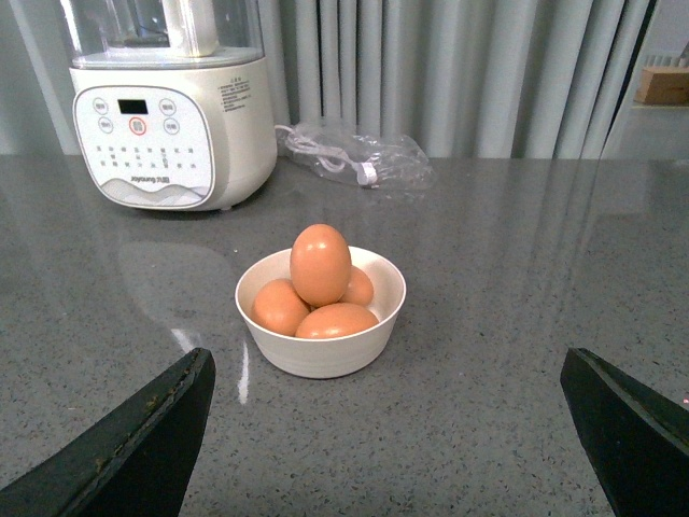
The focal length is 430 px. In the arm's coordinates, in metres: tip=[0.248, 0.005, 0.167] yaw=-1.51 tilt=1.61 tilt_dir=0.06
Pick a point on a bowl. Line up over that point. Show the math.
Bowl: at (321, 349)
Spot straight below the gripper: below the image
Error right in the image ~ -0.025 m
Error up in the image ~ 0.130 m
Image right, in the arm's axes = (cos(yaw), sin(yaw)) = (cos(-1.51), sin(-1.51)) = (0.061, -0.998)
Image up, in the arm's axes = (-sin(yaw), cos(yaw)) = (0.998, 0.061)
Move = error right * image right + error up * image up = -0.025 * (0.061, -0.998) + 0.130 * (0.998, 0.061) = (0.128, 0.033) m
New position = tip + move = (0.248, 0.005) + (0.128, 0.033) = (0.376, 0.038) m
Distance to move = sqrt(0.128**2 + 0.033**2) = 0.132 m
Lined up to begin with (within 0.02 m)? 0.132 >= 0.02, so no
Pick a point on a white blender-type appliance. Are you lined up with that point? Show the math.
White blender-type appliance: at (167, 129)
Spot straight below the gripper: below the image
Error right in the image ~ -0.193 m
Error up in the image ~ 0.377 m
Image right, in the arm's axes = (cos(yaw), sin(yaw)) = (cos(-1.51), sin(-1.51)) = (0.061, -0.998)
Image up, in the arm's axes = (-sin(yaw), cos(yaw)) = (0.998, 0.061)
Move = error right * image right + error up * image up = -0.193 * (0.061, -0.998) + 0.377 * (0.998, 0.061) = (0.364, 0.216) m
New position = tip + move = (0.248, 0.005) + (0.364, 0.216) = (0.612, 0.221) m
Distance to move = sqrt(0.364**2 + 0.216**2) = 0.423 m
Lined up (within 0.02 m)? 0.423 >= 0.02, so no
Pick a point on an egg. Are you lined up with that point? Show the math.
Egg: at (320, 262)
Spot straight below the gripper: below the image
Error right in the image ~ -0.026 m
Error up in the image ~ 0.176 m
Image right, in the arm's axes = (cos(yaw), sin(yaw)) = (cos(-1.51), sin(-1.51)) = (0.061, -0.998)
Image up, in the arm's axes = (-sin(yaw), cos(yaw)) = (0.998, 0.061)
Move = error right * image right + error up * image up = -0.026 * (0.061, -0.998) + 0.176 * (0.998, 0.061) = (0.174, 0.037) m
New position = tip + move = (0.248, 0.005) + (0.174, 0.037) = (0.422, 0.042) m
Distance to move = sqrt(0.174**2 + 0.037**2) = 0.178 m
Lined up (within 0.02 m)? 0.178 >= 0.02, so no
